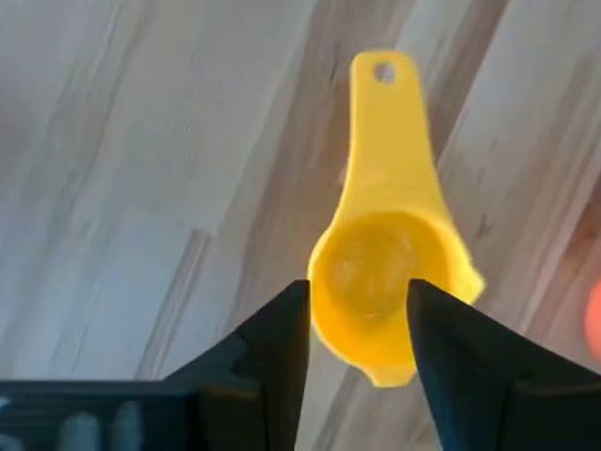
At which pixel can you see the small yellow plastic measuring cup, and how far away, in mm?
(383, 287), 197 mm

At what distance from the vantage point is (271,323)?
0.08 meters

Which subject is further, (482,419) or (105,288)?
(105,288)

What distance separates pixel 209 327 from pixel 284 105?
11.5 centimetres

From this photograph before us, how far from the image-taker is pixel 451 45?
0.647 ft

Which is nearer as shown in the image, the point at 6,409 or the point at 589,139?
the point at 6,409

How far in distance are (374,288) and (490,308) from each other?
7.1 cm

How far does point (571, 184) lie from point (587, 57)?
6.7cm

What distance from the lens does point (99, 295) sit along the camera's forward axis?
20.0 centimetres

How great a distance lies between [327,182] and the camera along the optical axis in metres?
0.20

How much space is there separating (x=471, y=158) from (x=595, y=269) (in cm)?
9.9

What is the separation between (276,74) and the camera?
0.19 meters

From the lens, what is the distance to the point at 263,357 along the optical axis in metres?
0.07

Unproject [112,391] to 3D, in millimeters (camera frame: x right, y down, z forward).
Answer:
(-16, 14, 36)

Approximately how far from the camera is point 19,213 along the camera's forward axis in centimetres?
19.3

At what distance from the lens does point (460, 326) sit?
0.249 ft

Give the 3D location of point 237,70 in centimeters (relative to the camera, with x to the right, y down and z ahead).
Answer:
(-2.9, -7.2, 19.2)

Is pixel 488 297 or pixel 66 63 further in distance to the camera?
pixel 488 297
